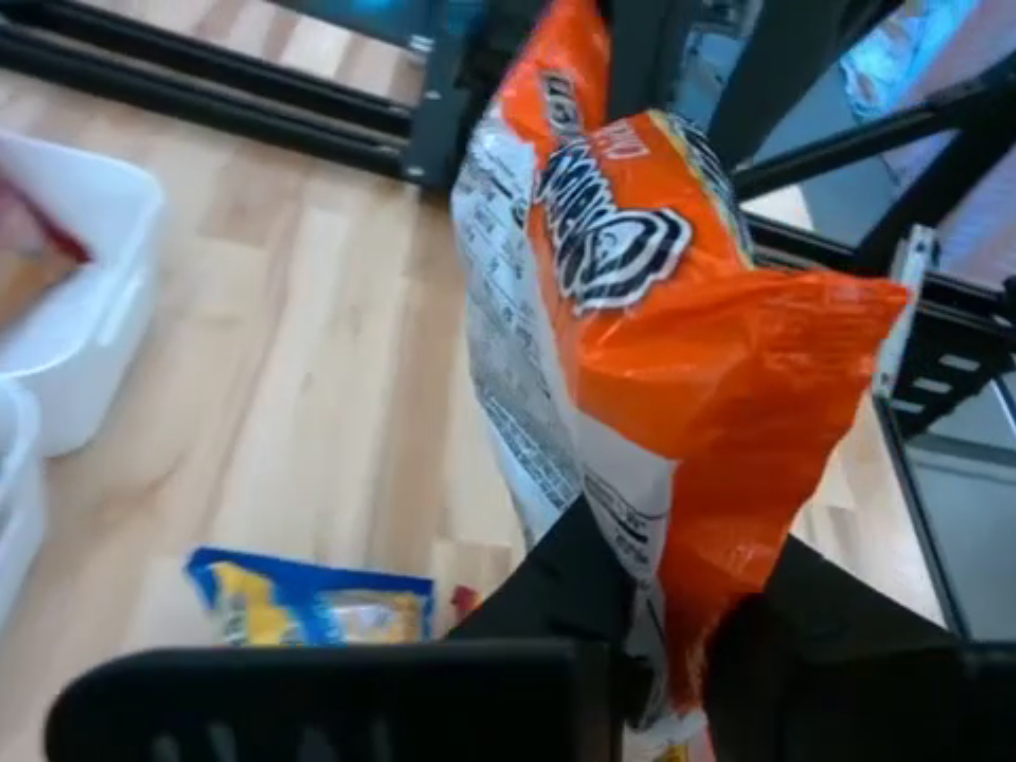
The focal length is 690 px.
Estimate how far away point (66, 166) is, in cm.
34.7
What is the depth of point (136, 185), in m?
0.35
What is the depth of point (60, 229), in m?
0.37
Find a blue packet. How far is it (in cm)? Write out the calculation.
Location: (284, 602)
Endpoints: (204, 596), (432, 596)
Apparent size = 432 − 204 = 228 px
True size ≈ 10.5 cm
Depth = focal length × true size / apparent size = 690 × 10.5 / 228 = 31.8 cm
